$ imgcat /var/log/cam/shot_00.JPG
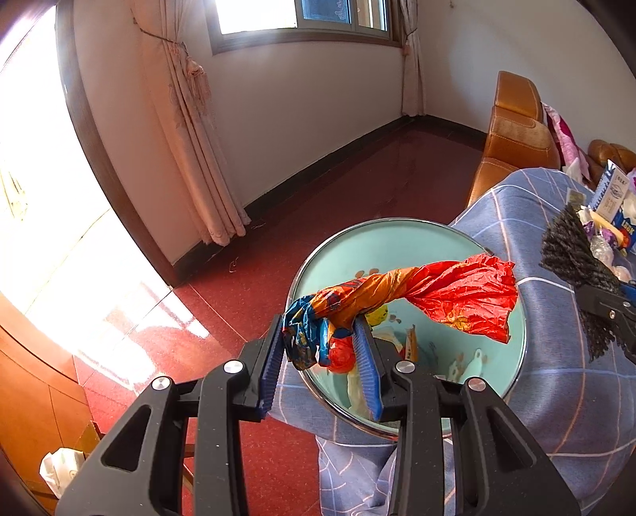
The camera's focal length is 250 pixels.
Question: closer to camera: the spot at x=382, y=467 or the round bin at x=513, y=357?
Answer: The round bin at x=513, y=357

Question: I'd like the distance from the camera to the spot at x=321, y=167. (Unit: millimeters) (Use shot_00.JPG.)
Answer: 1476 mm

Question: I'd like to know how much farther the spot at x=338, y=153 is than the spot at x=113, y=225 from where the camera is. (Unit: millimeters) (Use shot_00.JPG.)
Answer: 514 mm

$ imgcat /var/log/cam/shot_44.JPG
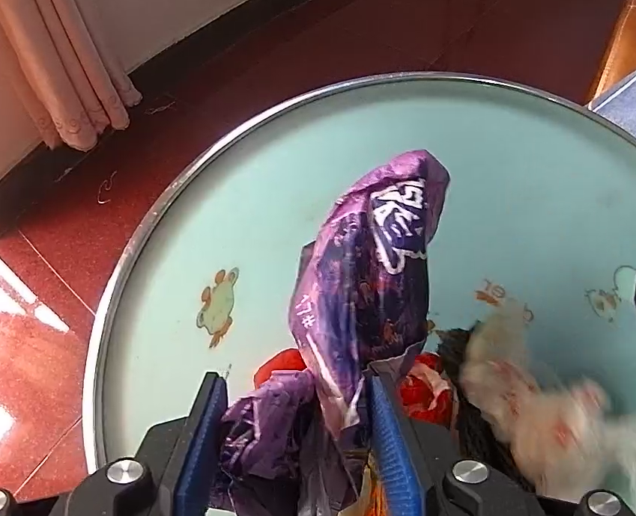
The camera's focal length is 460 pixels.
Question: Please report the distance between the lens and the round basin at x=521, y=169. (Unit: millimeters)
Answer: 182 mm

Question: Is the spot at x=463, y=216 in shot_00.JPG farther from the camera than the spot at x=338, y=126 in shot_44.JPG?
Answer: Yes

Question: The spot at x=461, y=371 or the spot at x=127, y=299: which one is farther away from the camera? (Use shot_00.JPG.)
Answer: The spot at x=127, y=299

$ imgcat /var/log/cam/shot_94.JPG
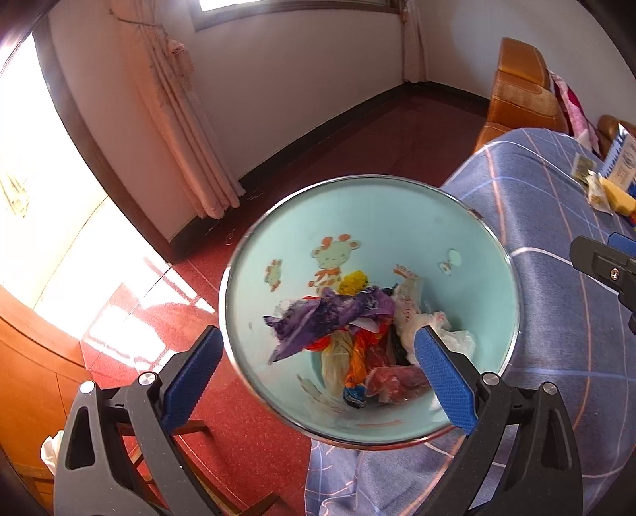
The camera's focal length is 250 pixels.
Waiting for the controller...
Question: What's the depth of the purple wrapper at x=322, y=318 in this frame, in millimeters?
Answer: 198 mm

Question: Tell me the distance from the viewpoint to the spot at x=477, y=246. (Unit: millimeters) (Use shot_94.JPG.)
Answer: 183 mm

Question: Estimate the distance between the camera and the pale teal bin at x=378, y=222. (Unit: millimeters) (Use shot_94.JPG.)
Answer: 255 mm

